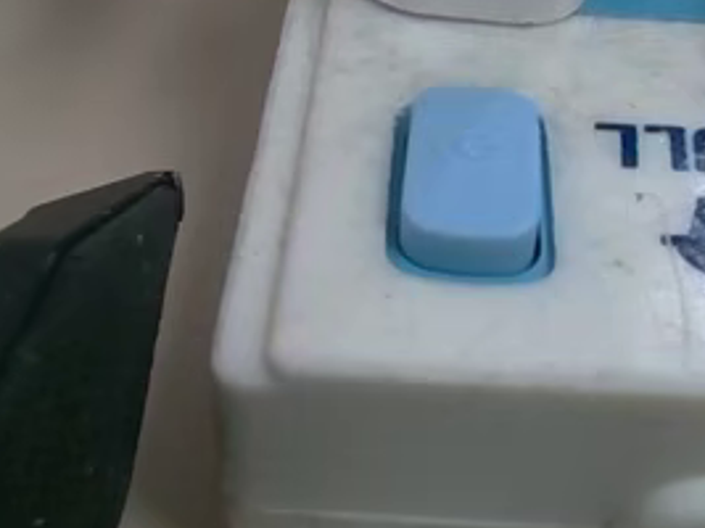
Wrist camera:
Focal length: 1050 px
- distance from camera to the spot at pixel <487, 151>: 8.6 centimetres
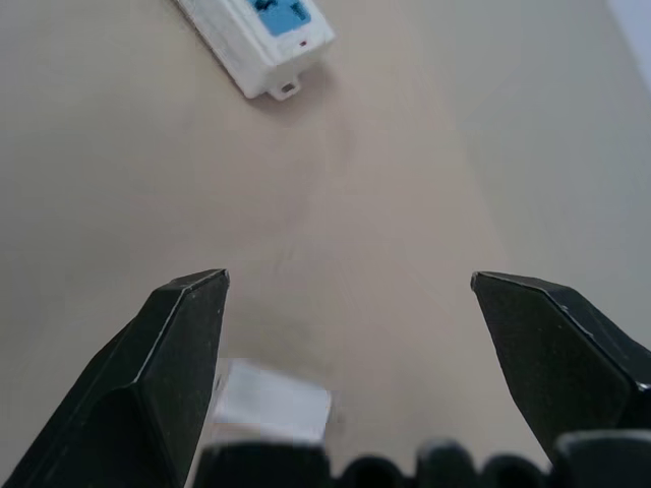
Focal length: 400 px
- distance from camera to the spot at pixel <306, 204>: 20.7 centimetres
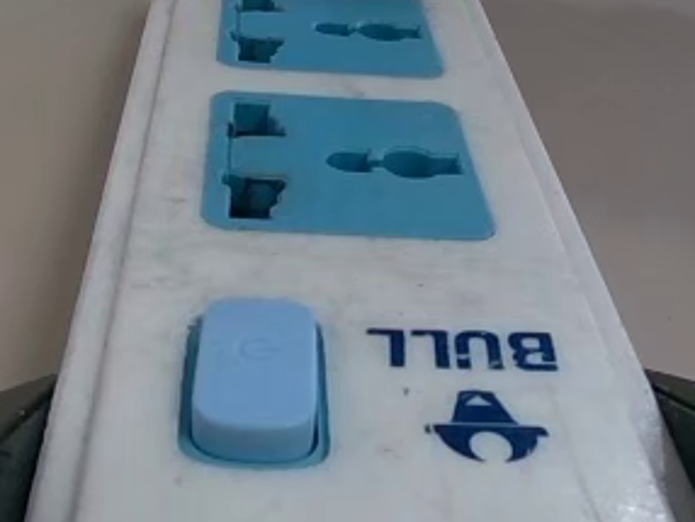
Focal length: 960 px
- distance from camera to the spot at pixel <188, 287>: 9.4 centimetres
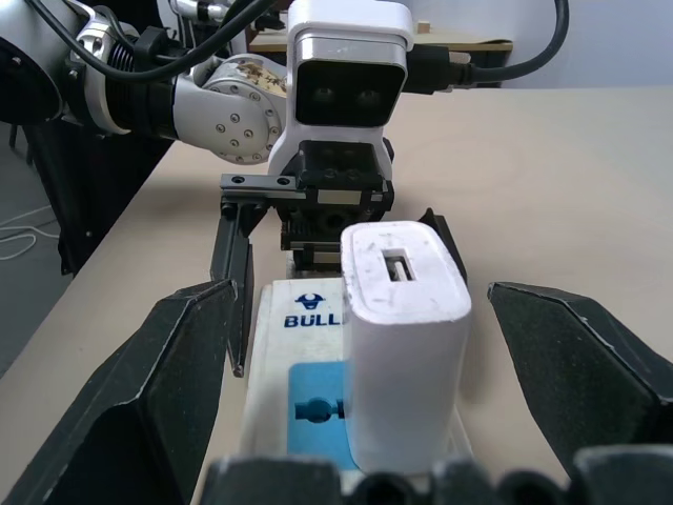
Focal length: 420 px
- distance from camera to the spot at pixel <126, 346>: 6.5 centimetres
